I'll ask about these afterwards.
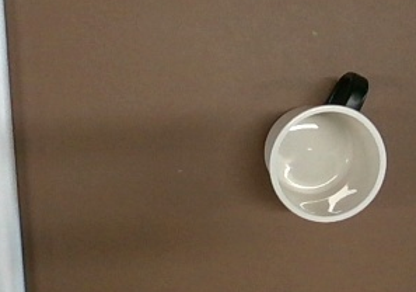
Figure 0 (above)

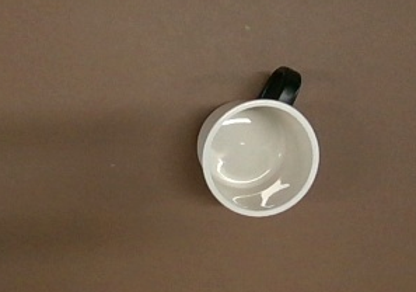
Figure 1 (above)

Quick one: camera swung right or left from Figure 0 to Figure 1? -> right
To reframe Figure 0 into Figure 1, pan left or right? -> right
